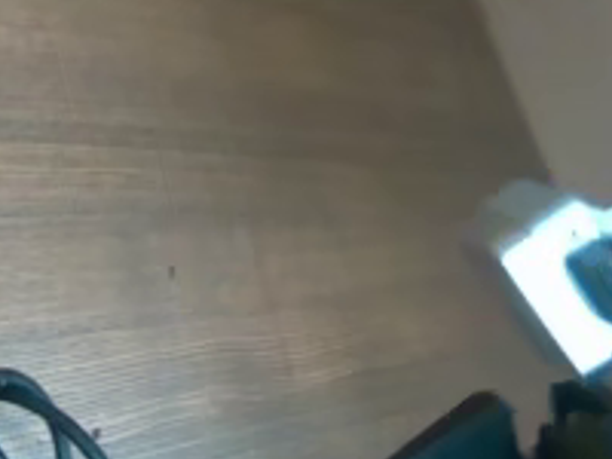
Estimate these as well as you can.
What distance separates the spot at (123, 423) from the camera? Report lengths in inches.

Around 18.5 inches.

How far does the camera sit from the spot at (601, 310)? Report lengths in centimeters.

I'd say 24.5 centimeters.

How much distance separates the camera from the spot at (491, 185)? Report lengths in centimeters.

The depth is 88.7 centimeters.

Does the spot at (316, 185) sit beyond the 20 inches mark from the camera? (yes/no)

yes

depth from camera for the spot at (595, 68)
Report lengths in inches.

I'd estimate 38.1 inches.

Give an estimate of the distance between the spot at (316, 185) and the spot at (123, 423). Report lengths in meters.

About 0.257 meters, straight-line.

